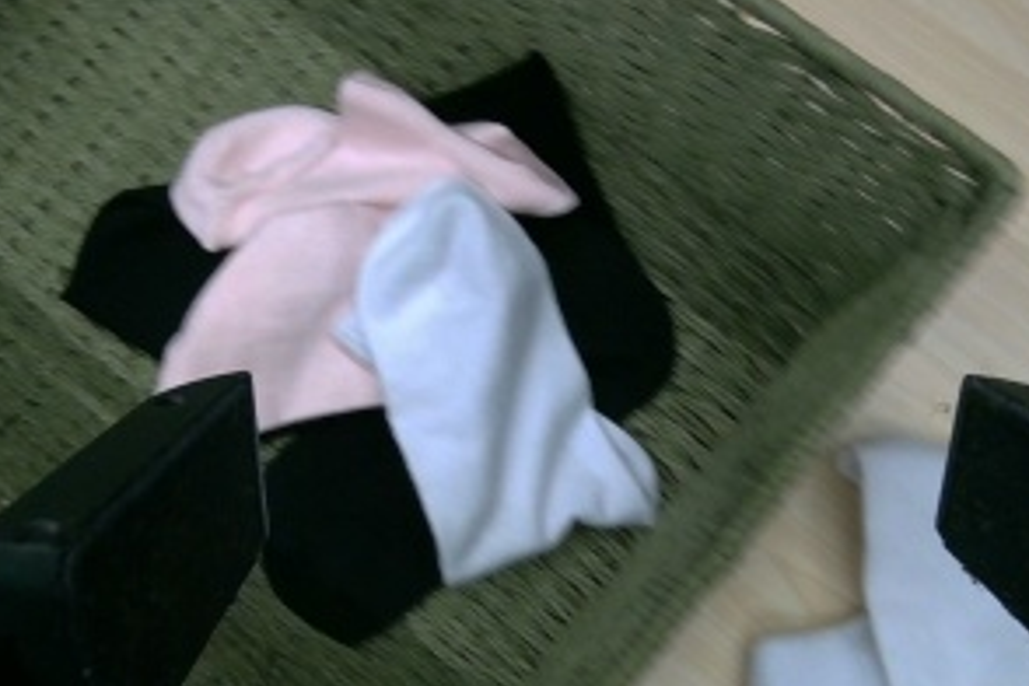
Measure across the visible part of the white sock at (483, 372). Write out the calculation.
True size ~ 13.1 cm
Edges: (410, 204), (556, 541)
Size in pixels = sqrt((556 - 410)**2 + (541 - 204)**2) = 367 px
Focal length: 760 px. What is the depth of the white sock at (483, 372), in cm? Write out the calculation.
Depth = focal length * true size / size in pixels = 760 * 13.1 / 367 = 27.1 cm
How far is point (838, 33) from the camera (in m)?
0.319
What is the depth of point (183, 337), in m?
0.272
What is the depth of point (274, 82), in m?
0.325
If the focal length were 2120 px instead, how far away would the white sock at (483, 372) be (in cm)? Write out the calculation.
Depth = focal length * true size / size in pixels = 2120 * 13.1 / 367 = 75.7 cm
